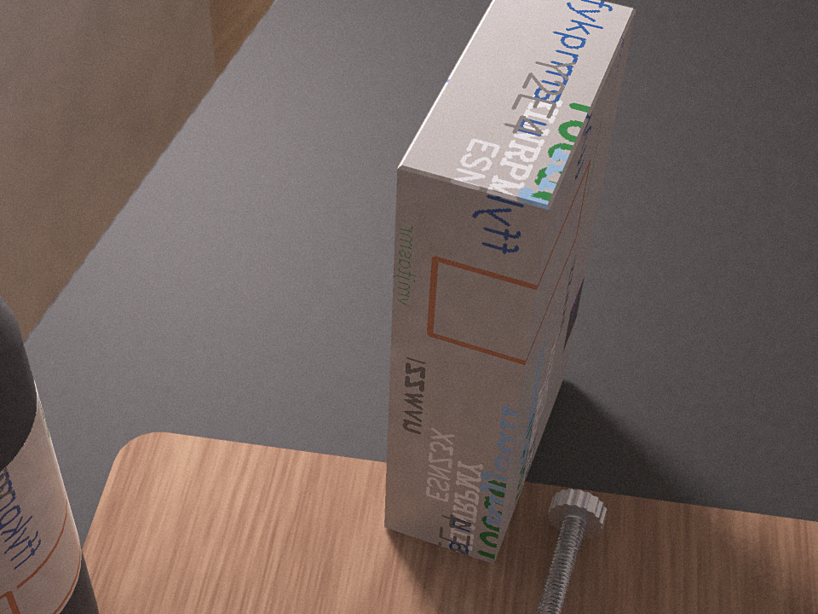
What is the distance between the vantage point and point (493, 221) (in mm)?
329

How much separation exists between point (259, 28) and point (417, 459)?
0.31 m

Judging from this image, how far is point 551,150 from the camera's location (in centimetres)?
33.3

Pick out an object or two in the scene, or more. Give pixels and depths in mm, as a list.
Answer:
- bolt [573, 528]: 438 mm

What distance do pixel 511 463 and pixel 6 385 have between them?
0.526ft

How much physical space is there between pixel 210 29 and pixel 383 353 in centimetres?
76.7

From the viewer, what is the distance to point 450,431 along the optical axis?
398mm

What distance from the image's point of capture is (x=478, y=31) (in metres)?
0.37

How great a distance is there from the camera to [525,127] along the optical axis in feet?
1.11

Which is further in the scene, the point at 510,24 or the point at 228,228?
the point at 228,228

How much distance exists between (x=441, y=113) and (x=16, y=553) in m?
0.16

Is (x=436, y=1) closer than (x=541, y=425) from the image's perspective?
No

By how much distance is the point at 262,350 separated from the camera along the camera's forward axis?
1.658 feet

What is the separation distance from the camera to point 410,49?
637 millimetres

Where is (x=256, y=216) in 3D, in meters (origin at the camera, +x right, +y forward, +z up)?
(-0.065, 0.555, 0.039)

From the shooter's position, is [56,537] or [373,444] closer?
[56,537]

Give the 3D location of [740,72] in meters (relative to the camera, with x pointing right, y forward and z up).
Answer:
(0.161, 0.634, 0.114)

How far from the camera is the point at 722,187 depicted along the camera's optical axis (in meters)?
0.58
